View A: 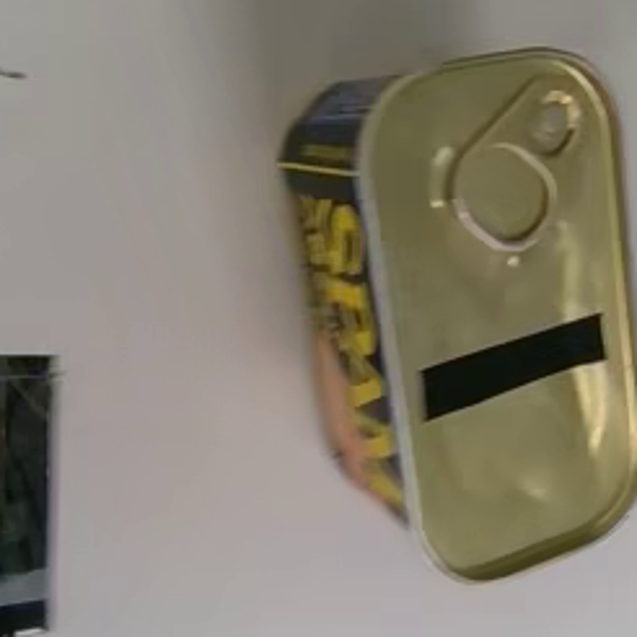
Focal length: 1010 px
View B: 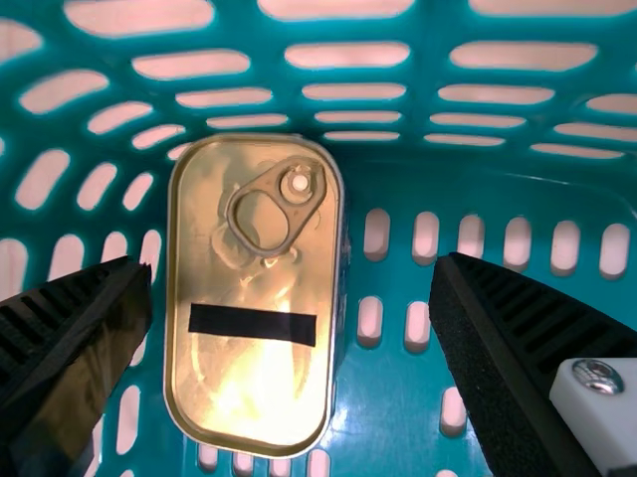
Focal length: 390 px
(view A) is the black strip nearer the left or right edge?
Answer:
right
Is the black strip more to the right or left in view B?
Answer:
left
